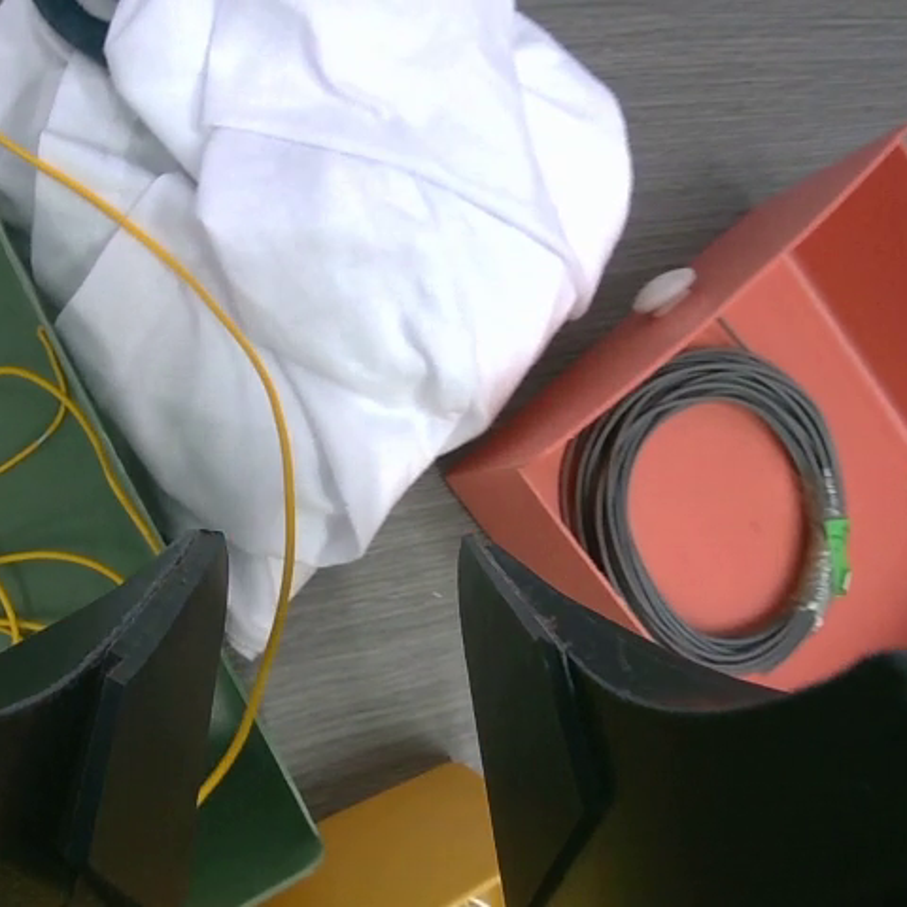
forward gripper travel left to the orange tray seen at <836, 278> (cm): 15.8
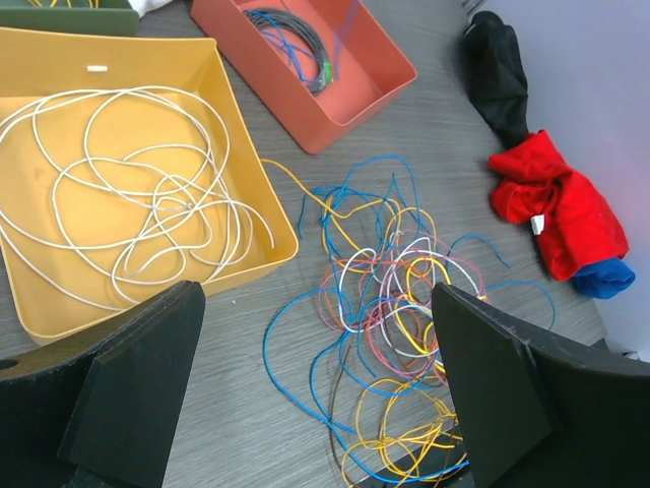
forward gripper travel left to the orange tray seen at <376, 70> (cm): 42.5
